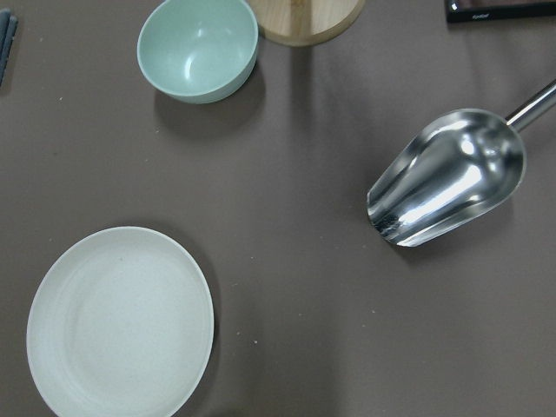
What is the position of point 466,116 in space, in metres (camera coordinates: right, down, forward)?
(0.175, -0.084, 0.374)

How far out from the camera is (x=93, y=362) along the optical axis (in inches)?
16.25

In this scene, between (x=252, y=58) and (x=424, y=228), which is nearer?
(x=424, y=228)

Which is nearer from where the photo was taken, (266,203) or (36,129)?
(266,203)

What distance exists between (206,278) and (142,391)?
0.411ft

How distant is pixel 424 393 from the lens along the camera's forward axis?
0.359m

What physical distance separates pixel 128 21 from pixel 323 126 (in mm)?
300

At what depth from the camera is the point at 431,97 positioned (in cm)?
42.7

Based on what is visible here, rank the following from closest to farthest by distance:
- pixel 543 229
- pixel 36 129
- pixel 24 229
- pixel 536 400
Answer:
1. pixel 536 400
2. pixel 543 229
3. pixel 24 229
4. pixel 36 129

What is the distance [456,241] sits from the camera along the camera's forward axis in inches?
15.23

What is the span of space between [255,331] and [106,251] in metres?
0.183

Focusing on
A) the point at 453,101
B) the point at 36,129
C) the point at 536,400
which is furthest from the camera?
the point at 36,129

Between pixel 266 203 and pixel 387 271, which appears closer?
pixel 387 271

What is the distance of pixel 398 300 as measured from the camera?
382 mm

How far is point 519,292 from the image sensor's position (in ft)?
1.203

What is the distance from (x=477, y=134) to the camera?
0.373 m

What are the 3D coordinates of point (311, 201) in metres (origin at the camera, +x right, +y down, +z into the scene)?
(0.034, -0.005, 0.420)

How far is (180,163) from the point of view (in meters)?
0.457

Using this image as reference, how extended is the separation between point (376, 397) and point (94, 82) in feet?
1.581

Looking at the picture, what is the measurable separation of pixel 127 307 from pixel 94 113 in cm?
24.2

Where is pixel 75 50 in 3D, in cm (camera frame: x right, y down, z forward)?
(-26.6, -20.4, 52.3)

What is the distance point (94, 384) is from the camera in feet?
1.331

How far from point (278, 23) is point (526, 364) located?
432 millimetres
